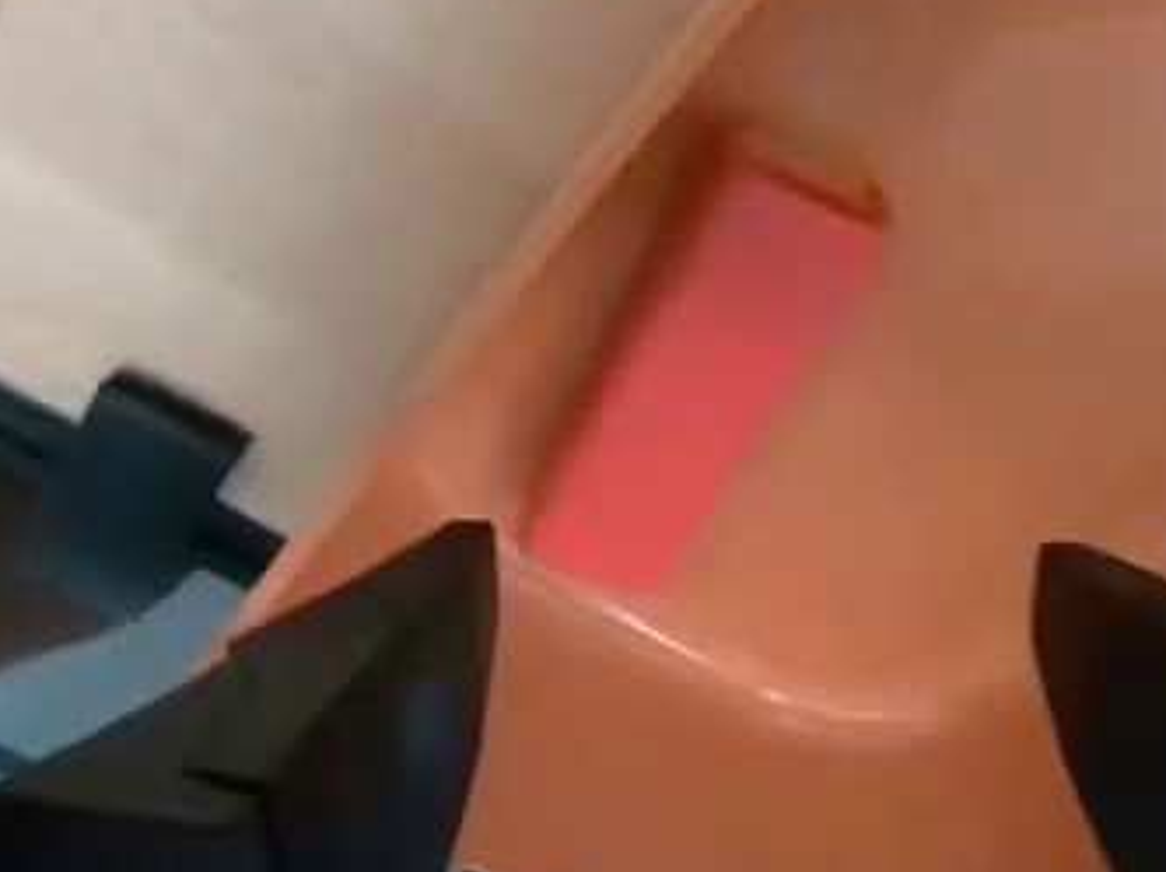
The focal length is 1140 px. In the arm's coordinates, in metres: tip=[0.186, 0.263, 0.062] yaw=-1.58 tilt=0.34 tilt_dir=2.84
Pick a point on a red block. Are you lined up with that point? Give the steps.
Red block: pixel (695, 390)
Where the gripper would land: (783, 277)
Offset right in the image ≈ -0.011 m
Offset up in the image ≈ -0.019 m
Image right, in the arm's axes = (cos(yaw), sin(yaw)) = (cos(-1.58), sin(-1.58)) = (-0.009, -1.000)
Image up, in the arm's axes = (-sin(yaw), cos(yaw)) = (1.000, -0.009)
Move = offset right × image right + offset up × image up = -0.011 × (-0.009, -1.000) + (-0.019) × (1.000, -0.009) = (-0.019, 0.011) m
Target = tip + move = (0.186, 0.263) + (-0.019, 0.011) = (0.167, 0.274) m
Distance to move = √((-0.019)² + 0.011²) = 0.022 m
Lined up (within 0.02 m)? 0.022 ≥ 0.02, so no
